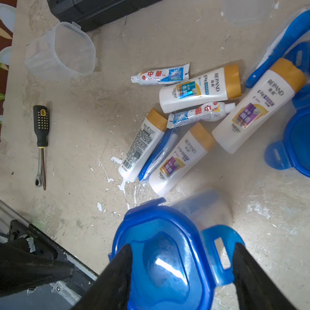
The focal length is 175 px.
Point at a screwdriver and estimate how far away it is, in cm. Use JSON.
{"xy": [41, 125], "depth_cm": 40.8}
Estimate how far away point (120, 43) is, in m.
0.337
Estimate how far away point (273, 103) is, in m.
0.208
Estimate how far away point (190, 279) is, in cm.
11.4
